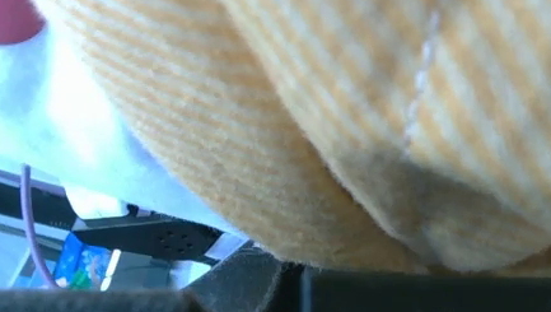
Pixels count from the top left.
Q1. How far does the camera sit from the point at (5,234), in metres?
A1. 3.082 metres

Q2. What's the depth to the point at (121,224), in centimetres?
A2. 54.2 centimetres

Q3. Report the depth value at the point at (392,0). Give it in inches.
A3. 2.3 inches

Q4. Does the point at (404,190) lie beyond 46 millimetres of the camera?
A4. yep

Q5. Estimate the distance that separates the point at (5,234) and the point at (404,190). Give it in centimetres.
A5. 334.9 centimetres

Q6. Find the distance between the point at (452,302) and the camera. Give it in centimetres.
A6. 3.3 centimetres

